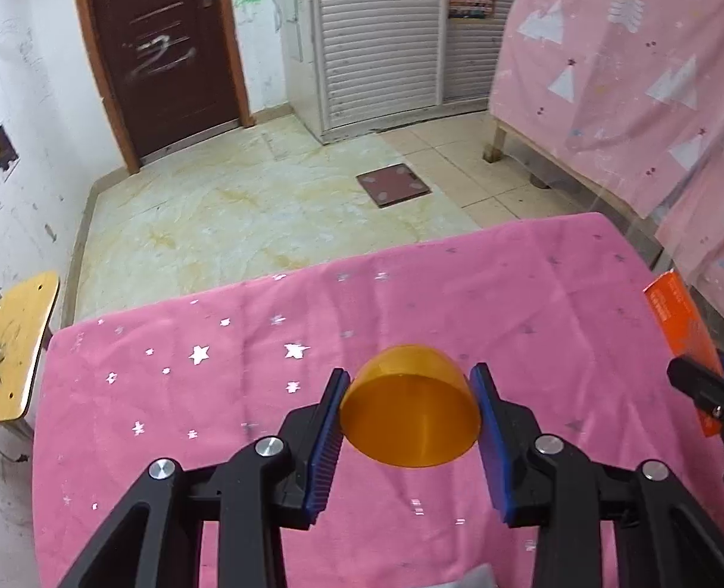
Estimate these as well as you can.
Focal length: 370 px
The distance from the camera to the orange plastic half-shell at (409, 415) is 9.7cm.
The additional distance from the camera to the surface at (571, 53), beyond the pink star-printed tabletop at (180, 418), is 77.8cm.
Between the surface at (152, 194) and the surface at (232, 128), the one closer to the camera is the surface at (152, 194).
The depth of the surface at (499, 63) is 130.8cm.
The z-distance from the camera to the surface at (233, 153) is 194.6cm.
